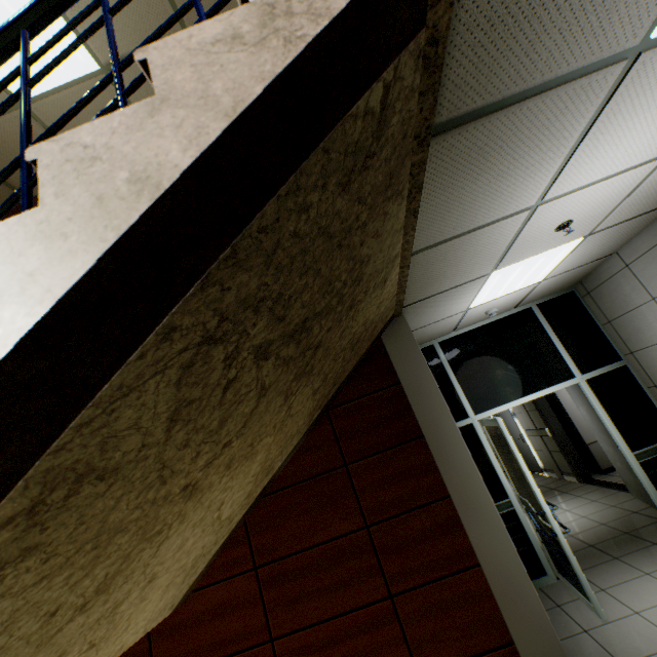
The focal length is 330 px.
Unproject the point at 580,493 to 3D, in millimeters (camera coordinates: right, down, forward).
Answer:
(4909, 3209, 6398)

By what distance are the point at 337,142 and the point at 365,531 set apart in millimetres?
2864

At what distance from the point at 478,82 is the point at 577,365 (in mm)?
4789

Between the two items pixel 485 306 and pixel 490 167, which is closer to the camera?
pixel 490 167

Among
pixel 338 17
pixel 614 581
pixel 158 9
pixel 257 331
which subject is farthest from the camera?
pixel 614 581

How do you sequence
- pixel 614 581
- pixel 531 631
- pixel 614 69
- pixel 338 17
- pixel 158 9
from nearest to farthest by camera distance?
1. pixel 338 17
2. pixel 614 69
3. pixel 531 631
4. pixel 158 9
5. pixel 614 581

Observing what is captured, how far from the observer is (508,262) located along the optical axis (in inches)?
125

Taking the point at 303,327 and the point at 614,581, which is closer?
the point at 303,327

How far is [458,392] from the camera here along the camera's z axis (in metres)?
4.81

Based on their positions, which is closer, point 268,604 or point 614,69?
point 614,69

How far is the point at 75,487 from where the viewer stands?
0.85m

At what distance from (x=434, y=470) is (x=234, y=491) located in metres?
1.67

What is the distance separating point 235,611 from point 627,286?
18.3ft

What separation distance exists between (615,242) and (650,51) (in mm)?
3027

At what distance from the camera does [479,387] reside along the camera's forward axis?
15.8ft

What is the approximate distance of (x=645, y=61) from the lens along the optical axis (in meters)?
1.47

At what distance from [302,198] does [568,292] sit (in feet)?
18.3

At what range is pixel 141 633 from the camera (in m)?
2.19

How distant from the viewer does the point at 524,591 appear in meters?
2.43

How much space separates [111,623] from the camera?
1.63 m

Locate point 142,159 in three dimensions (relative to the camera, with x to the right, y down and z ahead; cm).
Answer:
(-36, -32, 63)

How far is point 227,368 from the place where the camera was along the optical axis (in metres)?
1.14

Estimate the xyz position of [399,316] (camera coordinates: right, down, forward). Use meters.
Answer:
(0.70, -0.12, 3.24)
